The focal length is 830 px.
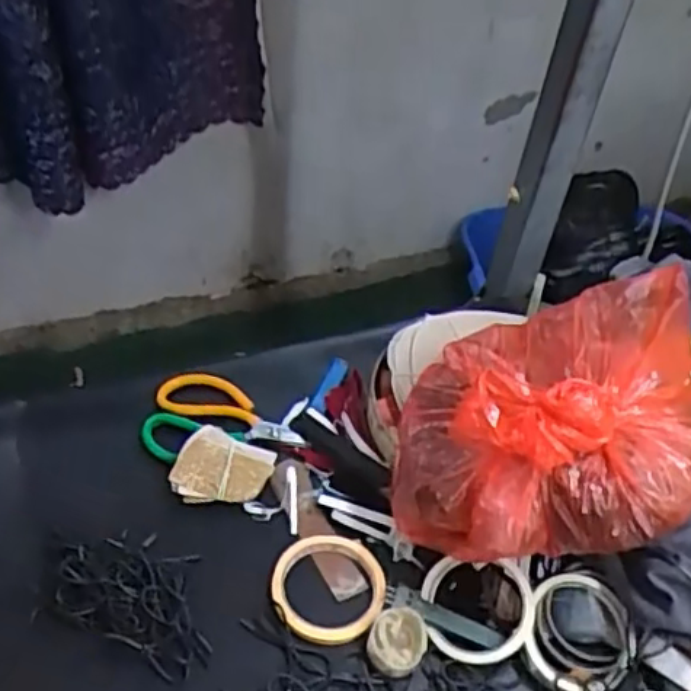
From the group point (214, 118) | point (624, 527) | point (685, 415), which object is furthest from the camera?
point (214, 118)

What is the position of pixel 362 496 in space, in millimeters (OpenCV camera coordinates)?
(16, 137, 749)

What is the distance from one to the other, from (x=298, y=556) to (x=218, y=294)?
1.290 m

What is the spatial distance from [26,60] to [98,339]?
698 mm

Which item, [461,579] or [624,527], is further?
[461,579]

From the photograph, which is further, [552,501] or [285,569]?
[285,569]

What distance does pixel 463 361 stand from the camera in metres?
0.699

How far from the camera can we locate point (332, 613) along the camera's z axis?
2.230 feet

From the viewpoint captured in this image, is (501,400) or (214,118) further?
(214,118)

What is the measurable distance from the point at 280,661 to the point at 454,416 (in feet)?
0.781

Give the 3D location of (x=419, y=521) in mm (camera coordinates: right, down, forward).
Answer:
(64, 152, 714)

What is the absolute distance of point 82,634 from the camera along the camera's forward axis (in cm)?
65.4

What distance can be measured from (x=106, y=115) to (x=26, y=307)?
54.2cm

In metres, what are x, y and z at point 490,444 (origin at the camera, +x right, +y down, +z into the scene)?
(0.108, 0.073, 0.614)

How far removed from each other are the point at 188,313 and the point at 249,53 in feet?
1.980

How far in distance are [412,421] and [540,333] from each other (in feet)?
0.482

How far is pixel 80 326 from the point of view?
183.5 centimetres

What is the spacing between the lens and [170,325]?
1.891 m

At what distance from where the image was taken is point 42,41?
1.293 metres

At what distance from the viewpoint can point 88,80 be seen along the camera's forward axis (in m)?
1.376

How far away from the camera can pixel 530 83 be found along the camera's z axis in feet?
5.785

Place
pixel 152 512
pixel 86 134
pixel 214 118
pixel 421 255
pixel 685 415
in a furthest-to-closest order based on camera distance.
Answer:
pixel 421 255
pixel 214 118
pixel 86 134
pixel 152 512
pixel 685 415

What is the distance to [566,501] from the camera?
0.609 m
